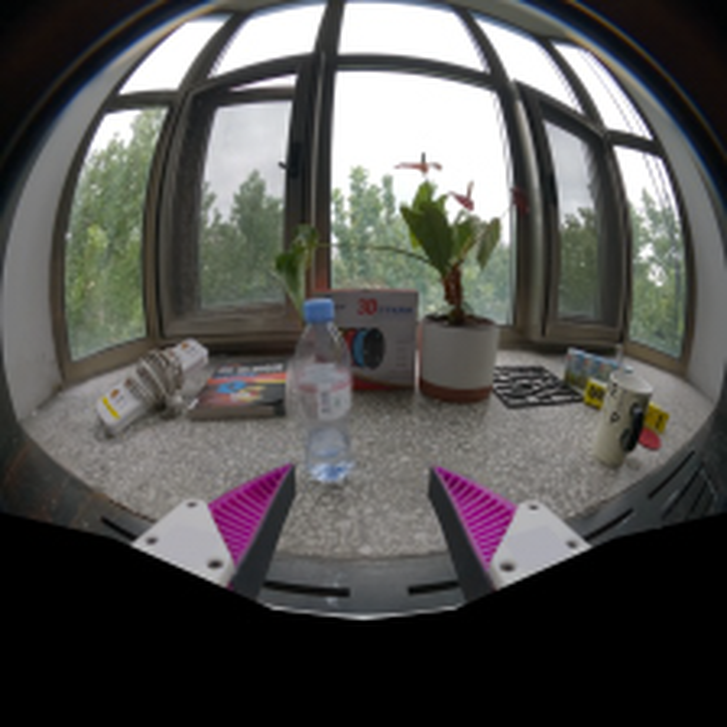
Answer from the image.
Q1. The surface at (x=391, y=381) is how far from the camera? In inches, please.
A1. 23.5

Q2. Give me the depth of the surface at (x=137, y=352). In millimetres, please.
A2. 773

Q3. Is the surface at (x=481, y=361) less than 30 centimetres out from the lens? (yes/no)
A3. No.

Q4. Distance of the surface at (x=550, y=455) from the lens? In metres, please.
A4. 0.345

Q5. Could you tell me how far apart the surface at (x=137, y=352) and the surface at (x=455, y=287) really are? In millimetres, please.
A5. 1029

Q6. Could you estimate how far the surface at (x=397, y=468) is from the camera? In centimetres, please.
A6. 35.6

